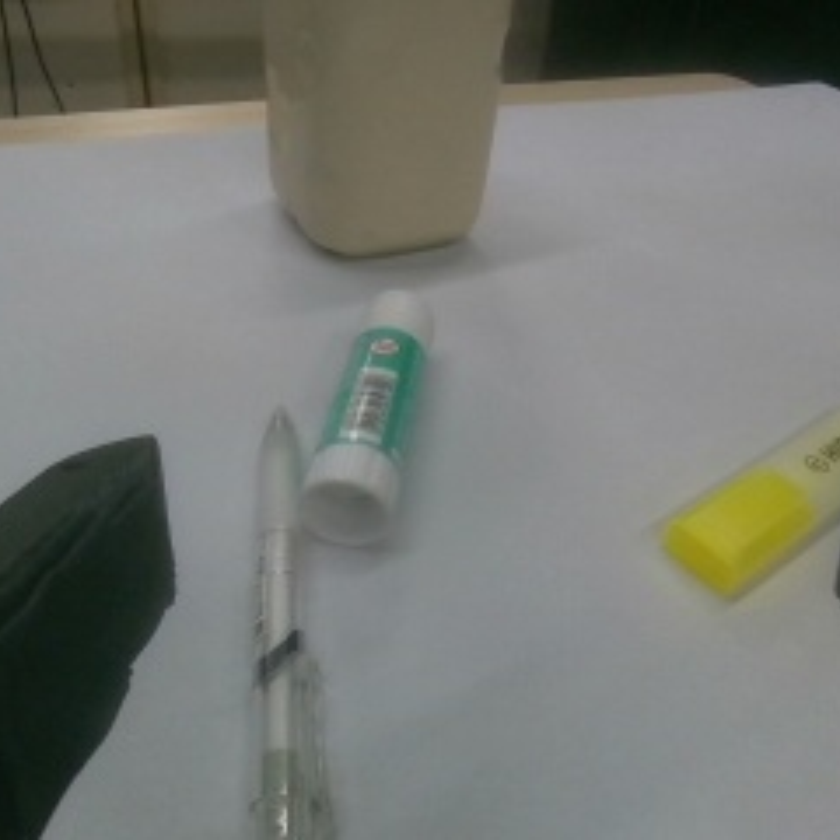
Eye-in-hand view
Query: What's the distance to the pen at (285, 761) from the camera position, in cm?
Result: 16.3
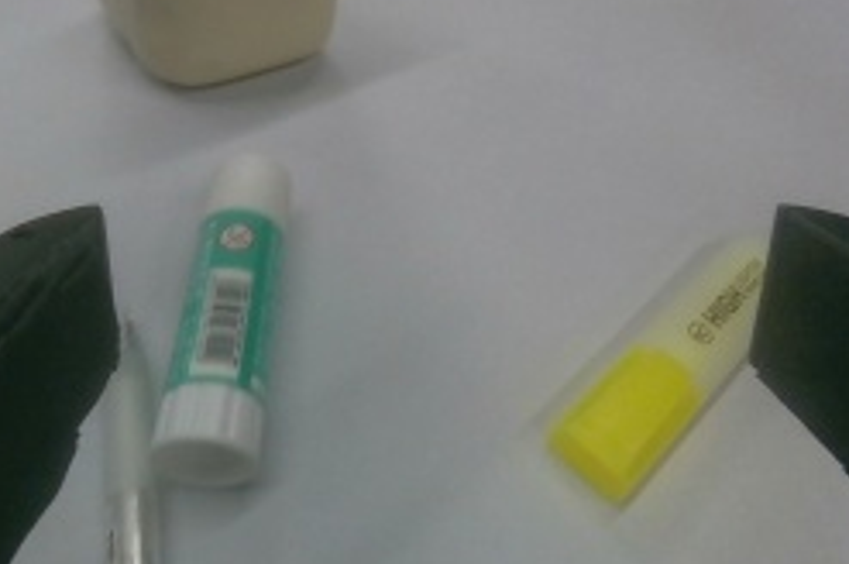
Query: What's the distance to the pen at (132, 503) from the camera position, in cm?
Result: 17.8
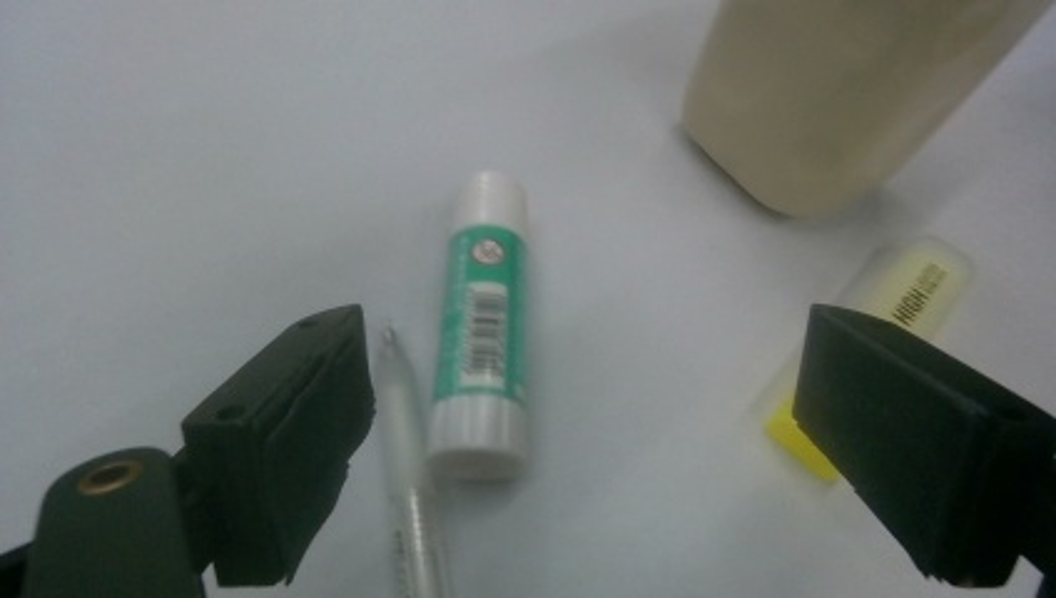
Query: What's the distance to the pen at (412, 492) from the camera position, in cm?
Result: 14.5
